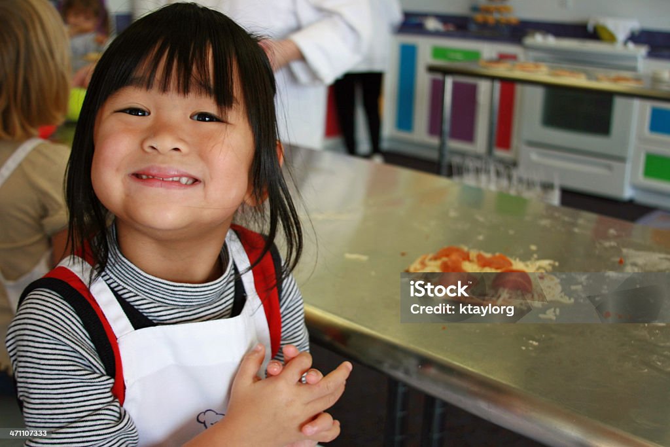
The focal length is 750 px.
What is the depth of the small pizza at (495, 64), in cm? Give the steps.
Endpoints: (479, 63), (511, 64)
True size: about 15.9 cm
Size in pixels = sqrt((511 - 479)^2 + (64 - 63)^2) = 32 px
Depth = focal length * true size / size in pixels = 750 * 15.9 / 32 = 372.7 cm
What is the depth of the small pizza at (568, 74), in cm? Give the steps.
Endpoints: (550, 72), (586, 75)
True size: about 16.7 cm
Size in pixels = sqrt((586 - 550)^2 + (75 - 72)^2) = 36 px
Depth = focal length * true size / size in pixels = 750 * 16.7 / 36 = 347.9 cm
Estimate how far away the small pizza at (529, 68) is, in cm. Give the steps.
Endpoints: (513, 66), (548, 68)
True size: about 17.0 cm
Size in pixels = sqrt((548 - 513)^2 + (68 - 66)^2) = 35 px
Depth = focal length * true size / size in pixels = 750 * 17.0 / 35 = 364.3 cm
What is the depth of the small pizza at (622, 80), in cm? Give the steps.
Endpoints: (596, 76), (643, 82)
True size: about 20.6 cm
Size in pixels = sqrt((643 - 596)^2 + (82 - 76)^2) = 47 px
Depth = focal length * true size / size in pixels = 750 * 20.6 / 47 = 328.7 cm
